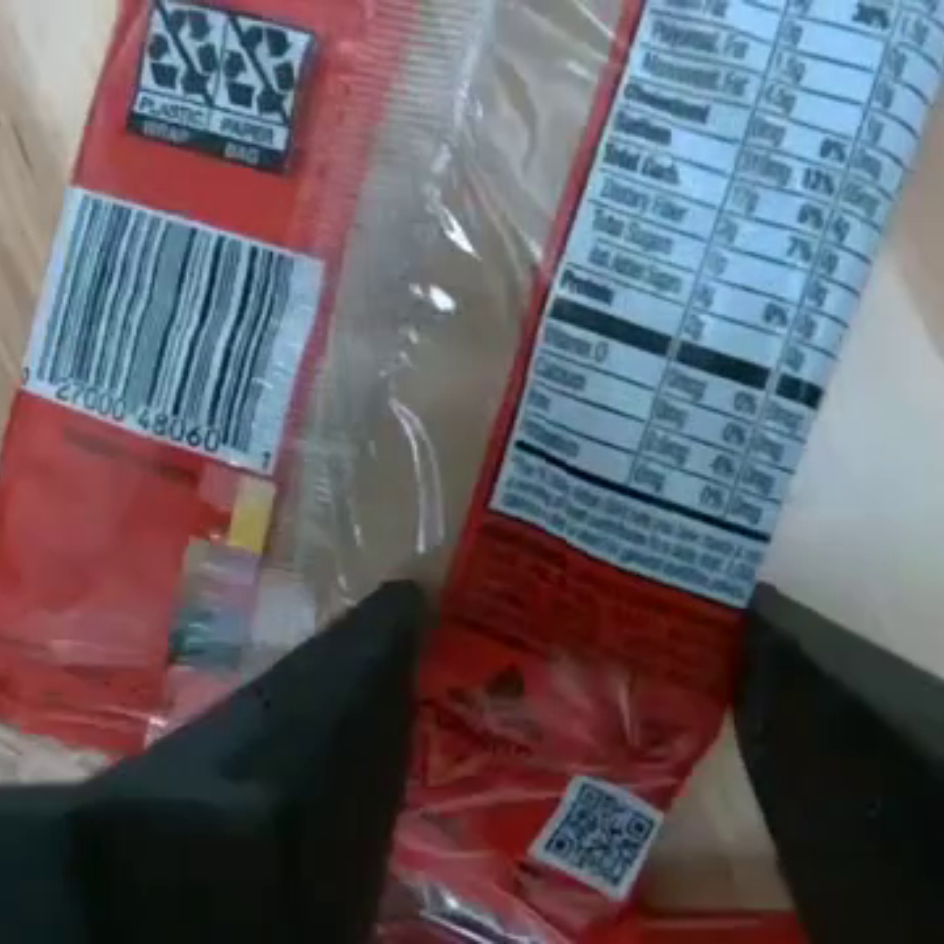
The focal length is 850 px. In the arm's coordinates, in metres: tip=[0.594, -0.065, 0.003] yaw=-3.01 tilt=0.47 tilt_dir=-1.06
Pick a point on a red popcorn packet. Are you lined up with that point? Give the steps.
Red popcorn packet: pixel (680, 499)
Spot straight below the gripper: (567, 619)
Offset right in the picture: about 0.013 m
Offset up in the picture: about 0.014 m
Picture right, in the arm's axes = (cos(yaw), sin(yaw)) = (cos(-3.01), sin(-3.01)) = (-0.991, -0.131)
Picture up, in the arm's axes = (-sin(yaw), cos(yaw)) = (0.131, -0.991)
Move = offset right * picture right + offset up * picture up = 0.013 * (-0.991, -0.131) + 0.014 * (0.131, -0.991) = (-0.011, -0.016) m
New position = tip + move = (0.594, -0.065) + (-0.011, -0.016) = (0.583, -0.081) m
Distance to move = sqrt((-0.011)^2 + (-0.016)^2) = 0.019 m
Lined up (within 0.02 m)? 0.019 < 0.02, so yes
